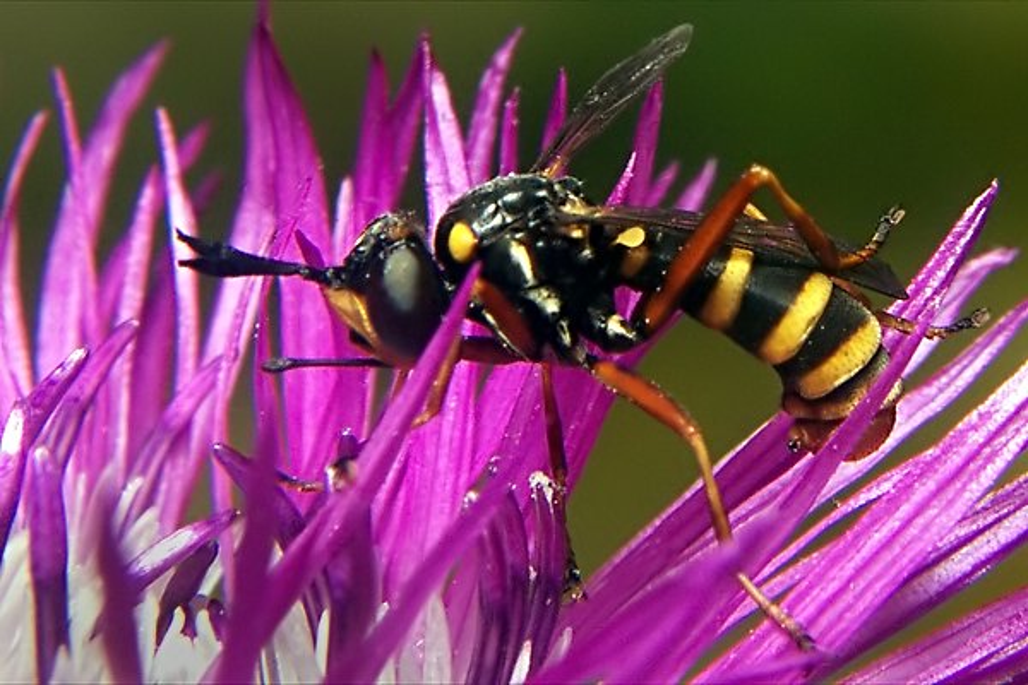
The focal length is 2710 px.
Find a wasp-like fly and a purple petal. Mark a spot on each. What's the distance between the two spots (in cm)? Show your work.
Wasp-like fly: pixel (614, 252), depth: about 5.0 cm
Purple petal: pixel (292, 214), depth: about 5.3 cm
Gap across the image: about 0.6 cm
Depth gap = 5.3 - 5.0 = 0.3 cm
Straight-line distance = sqrt(gap across the image^2 + depth gap^2) = sqrt(0.6^2 + 0.3^2) = 0.7 cm
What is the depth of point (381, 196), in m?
0.057
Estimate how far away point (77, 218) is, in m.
0.060
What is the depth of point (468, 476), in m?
0.053
